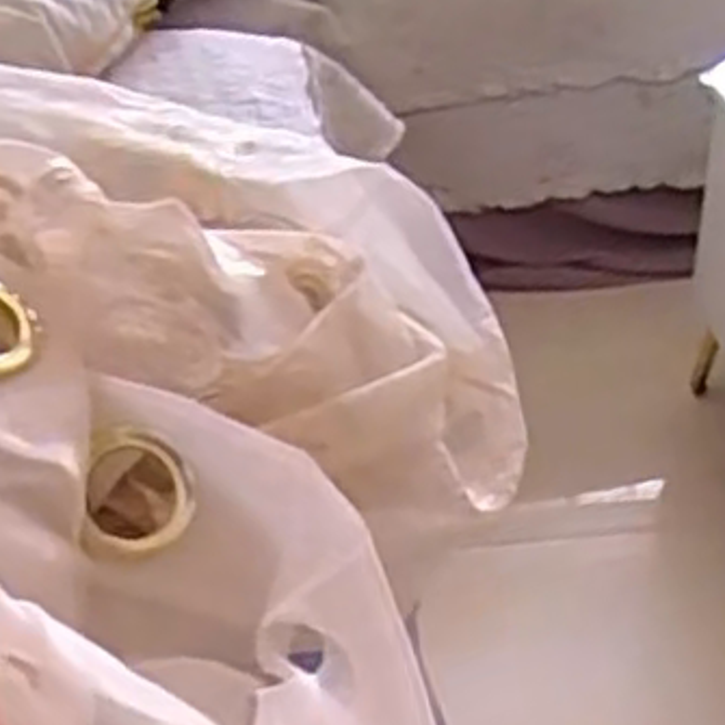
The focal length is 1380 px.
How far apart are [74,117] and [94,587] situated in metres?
0.340

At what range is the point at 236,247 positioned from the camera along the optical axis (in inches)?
30.50

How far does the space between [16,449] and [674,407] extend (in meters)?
0.985

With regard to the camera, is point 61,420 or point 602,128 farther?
point 602,128

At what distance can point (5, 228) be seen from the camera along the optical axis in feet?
2.322

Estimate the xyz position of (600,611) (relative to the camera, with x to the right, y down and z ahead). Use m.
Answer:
(0.226, 0.236, 1.326)

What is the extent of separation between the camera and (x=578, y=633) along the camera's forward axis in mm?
1309

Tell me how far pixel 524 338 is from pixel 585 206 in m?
0.177

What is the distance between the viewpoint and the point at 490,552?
1361 millimetres

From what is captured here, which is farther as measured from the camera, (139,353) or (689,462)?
(689,462)

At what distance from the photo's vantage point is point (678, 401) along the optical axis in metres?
1.478

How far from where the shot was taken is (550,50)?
148.5 cm

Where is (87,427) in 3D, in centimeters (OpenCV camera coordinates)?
(-12.5, 2.9, 64.0)

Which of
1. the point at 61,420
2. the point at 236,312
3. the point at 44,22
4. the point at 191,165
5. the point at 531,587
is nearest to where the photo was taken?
the point at 61,420

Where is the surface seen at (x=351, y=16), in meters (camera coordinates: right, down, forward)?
(-0.012, -0.368, 1.452)

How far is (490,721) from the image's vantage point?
123.9cm

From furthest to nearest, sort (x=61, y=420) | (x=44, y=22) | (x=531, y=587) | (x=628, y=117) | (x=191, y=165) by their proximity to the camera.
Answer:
(x=628, y=117), (x=531, y=587), (x=44, y=22), (x=191, y=165), (x=61, y=420)

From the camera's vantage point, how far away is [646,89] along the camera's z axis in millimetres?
1508

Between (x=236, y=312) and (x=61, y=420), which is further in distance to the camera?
(x=236, y=312)

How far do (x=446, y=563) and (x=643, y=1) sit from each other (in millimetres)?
635

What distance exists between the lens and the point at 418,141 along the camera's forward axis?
5.031 ft

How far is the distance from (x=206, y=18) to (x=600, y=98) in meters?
0.458

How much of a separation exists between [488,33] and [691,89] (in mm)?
239
